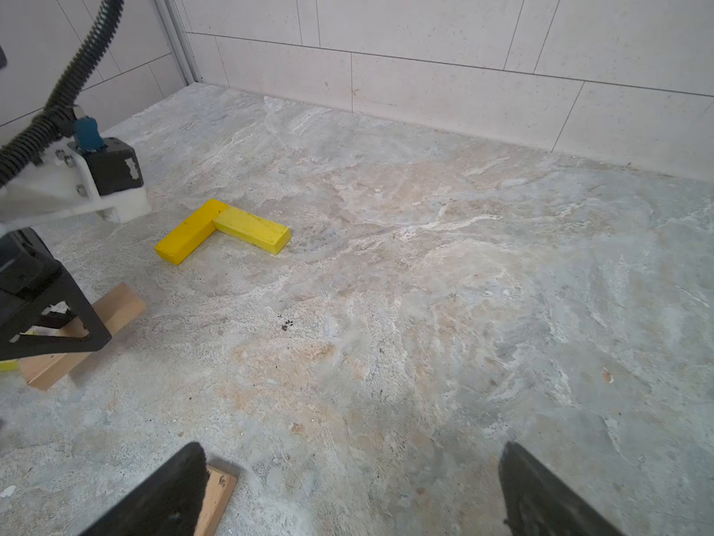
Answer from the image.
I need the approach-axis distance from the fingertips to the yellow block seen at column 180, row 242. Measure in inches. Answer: 9.8 inches
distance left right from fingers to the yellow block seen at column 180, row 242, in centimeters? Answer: left by 18.5 centimeters
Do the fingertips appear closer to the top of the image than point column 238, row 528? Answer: yes
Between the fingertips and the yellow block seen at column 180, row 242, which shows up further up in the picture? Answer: the yellow block seen at column 180, row 242
